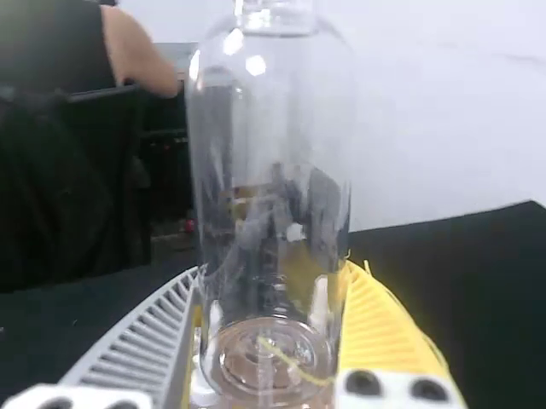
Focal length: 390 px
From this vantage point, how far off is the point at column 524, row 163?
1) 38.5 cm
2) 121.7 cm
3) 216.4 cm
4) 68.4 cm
4
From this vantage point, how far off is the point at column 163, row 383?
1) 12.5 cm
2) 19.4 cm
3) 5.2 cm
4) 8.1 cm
4
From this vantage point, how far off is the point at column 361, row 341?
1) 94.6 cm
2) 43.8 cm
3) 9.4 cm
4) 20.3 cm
3
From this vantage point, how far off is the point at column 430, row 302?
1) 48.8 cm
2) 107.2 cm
1
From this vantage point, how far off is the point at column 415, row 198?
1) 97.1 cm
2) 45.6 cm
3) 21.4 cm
1
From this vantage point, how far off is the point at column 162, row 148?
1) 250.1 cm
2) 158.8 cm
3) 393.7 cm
2
